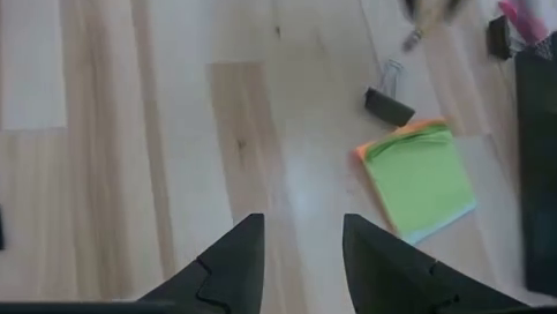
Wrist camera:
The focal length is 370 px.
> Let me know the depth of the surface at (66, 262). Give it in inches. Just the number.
7.7
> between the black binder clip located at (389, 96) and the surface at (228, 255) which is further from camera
black binder clip located at (389, 96)
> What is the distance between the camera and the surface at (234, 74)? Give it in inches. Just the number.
10.1
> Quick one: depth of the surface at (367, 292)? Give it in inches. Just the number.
3.4
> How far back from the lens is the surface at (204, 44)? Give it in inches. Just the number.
10.2
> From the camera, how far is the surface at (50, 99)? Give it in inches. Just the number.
8.6
